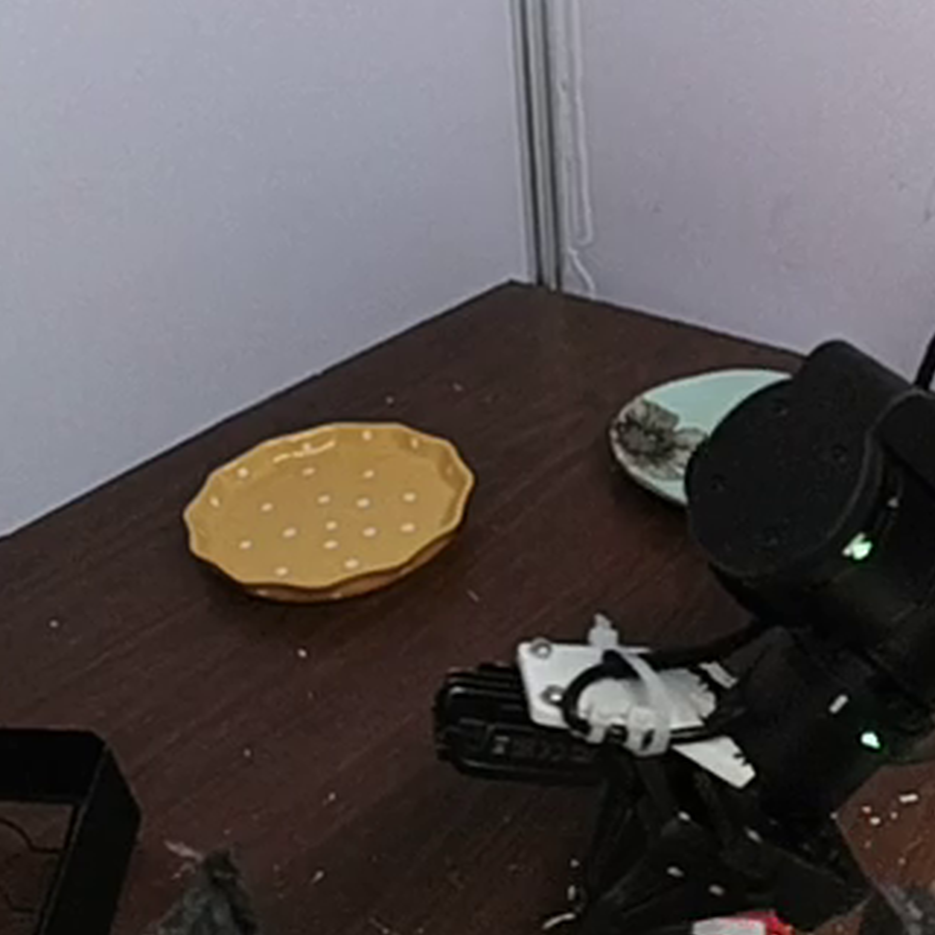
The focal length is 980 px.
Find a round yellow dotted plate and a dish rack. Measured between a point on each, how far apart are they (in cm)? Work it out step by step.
Round yellow dotted plate: at (336, 511), depth ≈ 65.1 cm
Dish rack: at (1, 834), depth ≈ 40.1 cm
Difference in the image plane ≈ 19.0 cm
Depth difference = 65.1 - 40.1 = 25.0 cm
Distance = √(difference in the image plane² + depth difference²) = √(19.0² + 25.0²) = 31.4 cm
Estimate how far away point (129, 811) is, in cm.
40.5
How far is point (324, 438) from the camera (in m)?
0.720
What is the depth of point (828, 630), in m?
0.255
